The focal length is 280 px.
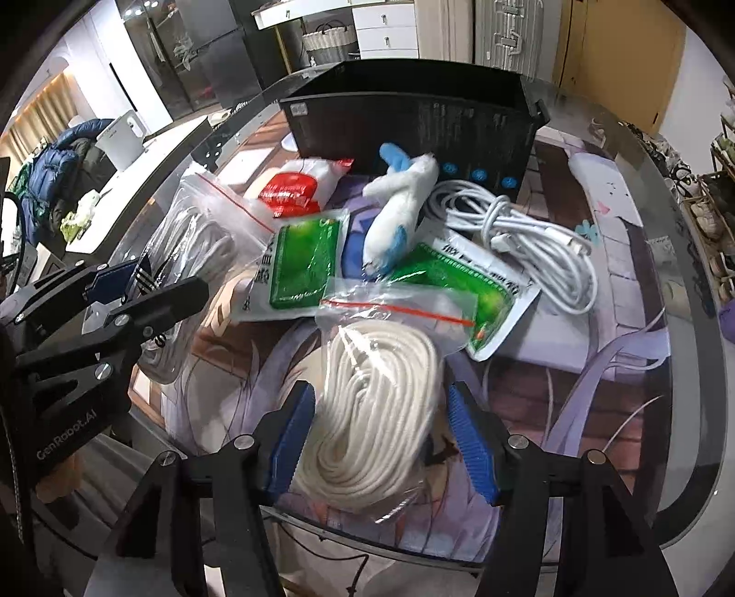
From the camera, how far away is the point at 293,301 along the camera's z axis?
15.2 cm

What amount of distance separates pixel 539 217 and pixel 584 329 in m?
0.09

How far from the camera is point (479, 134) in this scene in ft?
0.46

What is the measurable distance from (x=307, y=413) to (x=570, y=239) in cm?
14.1

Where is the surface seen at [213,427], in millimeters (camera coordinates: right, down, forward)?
(-96, 63, 133)

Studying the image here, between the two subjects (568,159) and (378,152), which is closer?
(378,152)

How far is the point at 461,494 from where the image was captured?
0.11 meters

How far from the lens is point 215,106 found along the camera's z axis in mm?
1542

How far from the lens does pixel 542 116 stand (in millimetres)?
133

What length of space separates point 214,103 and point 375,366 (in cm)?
268.3

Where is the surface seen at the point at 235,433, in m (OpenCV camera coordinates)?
(-0.080, 0.063, 0.131)

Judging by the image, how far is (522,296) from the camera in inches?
5.70

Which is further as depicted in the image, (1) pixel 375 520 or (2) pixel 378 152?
(2) pixel 378 152

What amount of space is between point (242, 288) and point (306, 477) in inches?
4.93

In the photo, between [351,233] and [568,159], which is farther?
[568,159]

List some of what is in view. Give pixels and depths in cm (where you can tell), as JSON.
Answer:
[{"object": "coiled white cable", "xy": [528, 239]}, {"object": "open black box", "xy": [413, 120], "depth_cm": 14.6}, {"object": "round glass table", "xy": [679, 367]}]

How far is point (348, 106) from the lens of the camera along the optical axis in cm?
14.7

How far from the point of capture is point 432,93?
0.674ft
